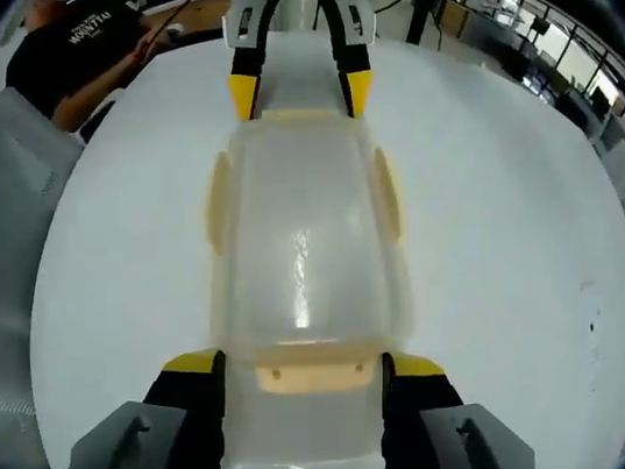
From the viewpoint of this photo, the spot at x=490, y=196 is 17.6 centimetres away.
Seen from the camera, the spot at x=200, y=257 lies at a depth of 14.2 centimetres.
Measured from the camera, the farther of the spot at x=289, y=425 and the spot at x=193, y=173 is the spot at x=193, y=173.
As for the spot at x=106, y=325 and the spot at x=100, y=204, the farther away is the spot at x=100, y=204.
Looking through the camera, the spot at x=291, y=322 is about 12.5 centimetres away.
